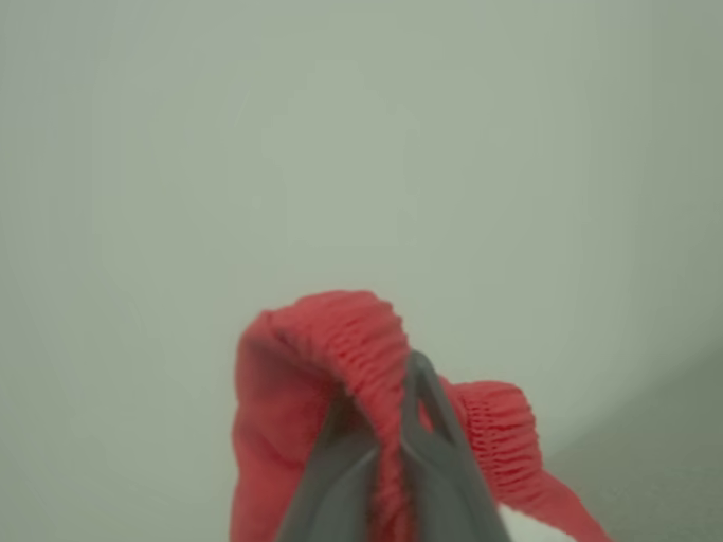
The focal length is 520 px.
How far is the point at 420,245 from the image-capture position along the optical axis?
65.1cm

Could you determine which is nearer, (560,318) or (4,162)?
(4,162)

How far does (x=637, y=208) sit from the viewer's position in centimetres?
82.6

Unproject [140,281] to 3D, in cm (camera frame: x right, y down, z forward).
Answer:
(-21.1, 1.0, 51.1)

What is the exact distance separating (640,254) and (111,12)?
0.808 metres

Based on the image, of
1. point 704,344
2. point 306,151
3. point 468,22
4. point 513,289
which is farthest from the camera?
point 704,344

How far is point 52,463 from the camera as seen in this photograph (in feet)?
1.592

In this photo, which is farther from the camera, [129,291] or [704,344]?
[704,344]

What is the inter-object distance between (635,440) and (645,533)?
17.3 cm

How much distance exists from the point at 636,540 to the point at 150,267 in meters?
0.527

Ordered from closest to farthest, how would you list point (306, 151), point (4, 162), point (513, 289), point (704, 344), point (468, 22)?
point (4, 162), point (306, 151), point (468, 22), point (513, 289), point (704, 344)

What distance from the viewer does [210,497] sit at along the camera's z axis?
55.4cm

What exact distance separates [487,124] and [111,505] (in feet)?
1.993

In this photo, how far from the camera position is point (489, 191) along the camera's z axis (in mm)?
688

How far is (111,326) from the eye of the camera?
0.502m

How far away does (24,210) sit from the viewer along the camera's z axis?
1.525 feet

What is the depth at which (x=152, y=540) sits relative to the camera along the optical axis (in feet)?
1.738

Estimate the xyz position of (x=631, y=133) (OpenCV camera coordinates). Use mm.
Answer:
(424, -216, 797)

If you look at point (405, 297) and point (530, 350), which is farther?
point (530, 350)

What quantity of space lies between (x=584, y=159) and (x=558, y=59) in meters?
0.147

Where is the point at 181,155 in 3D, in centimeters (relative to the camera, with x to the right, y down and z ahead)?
(-17.3, -11.2, 51.9)

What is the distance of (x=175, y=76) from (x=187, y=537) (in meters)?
0.466

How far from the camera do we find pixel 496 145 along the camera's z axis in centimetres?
68.6
